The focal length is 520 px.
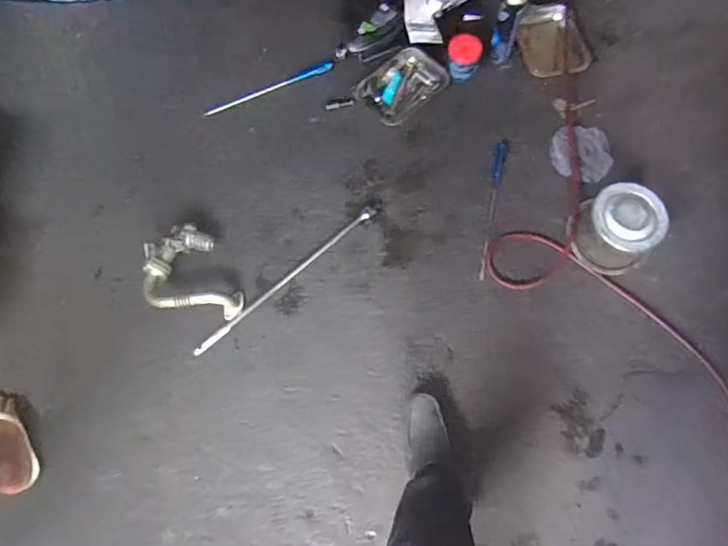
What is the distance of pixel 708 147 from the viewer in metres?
1.315

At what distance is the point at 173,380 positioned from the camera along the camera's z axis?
4.178 feet

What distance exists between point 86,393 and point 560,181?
1.301m

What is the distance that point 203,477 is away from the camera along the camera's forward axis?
125.2 cm

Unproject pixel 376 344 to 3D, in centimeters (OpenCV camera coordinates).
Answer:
(3.3, 17.4, 127.8)

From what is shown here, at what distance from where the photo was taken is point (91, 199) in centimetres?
146.0

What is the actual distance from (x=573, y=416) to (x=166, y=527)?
970 millimetres

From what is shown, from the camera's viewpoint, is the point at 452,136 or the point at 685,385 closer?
the point at 685,385

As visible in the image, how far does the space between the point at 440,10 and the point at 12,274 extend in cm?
138.8

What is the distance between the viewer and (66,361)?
4.308ft

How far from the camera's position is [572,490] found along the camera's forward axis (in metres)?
1.162

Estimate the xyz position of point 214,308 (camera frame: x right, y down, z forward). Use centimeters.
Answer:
(-36.6, 8.6, 130.0)

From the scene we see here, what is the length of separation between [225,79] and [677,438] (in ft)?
4.919

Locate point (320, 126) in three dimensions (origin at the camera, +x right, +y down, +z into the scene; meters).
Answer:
(-0.121, -0.412, 1.432)

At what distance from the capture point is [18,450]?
1215mm

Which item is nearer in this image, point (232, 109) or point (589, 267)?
point (589, 267)

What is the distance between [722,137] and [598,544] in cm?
104.5

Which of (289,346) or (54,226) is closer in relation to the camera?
(289,346)

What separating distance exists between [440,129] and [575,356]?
702 mm

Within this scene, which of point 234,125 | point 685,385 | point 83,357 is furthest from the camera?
point 234,125

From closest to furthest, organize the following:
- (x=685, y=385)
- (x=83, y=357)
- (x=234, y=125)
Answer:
(x=685, y=385), (x=83, y=357), (x=234, y=125)

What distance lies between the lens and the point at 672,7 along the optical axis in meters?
1.471

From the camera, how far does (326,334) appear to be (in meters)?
1.286
